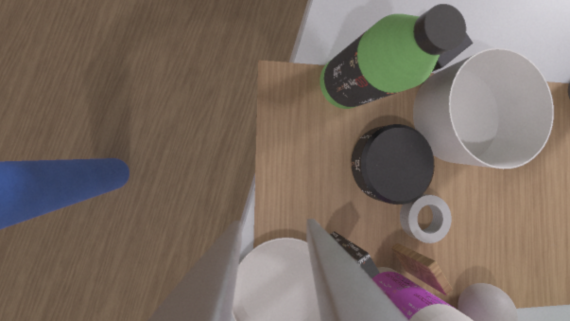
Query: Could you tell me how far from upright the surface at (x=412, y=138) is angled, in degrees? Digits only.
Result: 90
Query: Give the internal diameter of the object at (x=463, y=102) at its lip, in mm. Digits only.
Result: 119
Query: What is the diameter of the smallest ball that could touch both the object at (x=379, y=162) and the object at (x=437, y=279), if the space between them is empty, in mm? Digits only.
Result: 48
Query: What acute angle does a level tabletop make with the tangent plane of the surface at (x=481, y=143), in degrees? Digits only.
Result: 0
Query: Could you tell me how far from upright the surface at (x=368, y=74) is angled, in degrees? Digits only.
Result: 0
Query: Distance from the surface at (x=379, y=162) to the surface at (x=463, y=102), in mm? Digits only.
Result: 146
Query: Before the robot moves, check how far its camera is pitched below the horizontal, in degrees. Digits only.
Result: 79
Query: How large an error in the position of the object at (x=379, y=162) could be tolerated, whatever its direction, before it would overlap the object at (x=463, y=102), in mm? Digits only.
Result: 9
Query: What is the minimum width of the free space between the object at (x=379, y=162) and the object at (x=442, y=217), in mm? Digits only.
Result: 6
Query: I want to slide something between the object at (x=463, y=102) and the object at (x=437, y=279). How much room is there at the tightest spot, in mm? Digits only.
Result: 106
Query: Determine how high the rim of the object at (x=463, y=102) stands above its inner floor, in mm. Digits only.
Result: 66
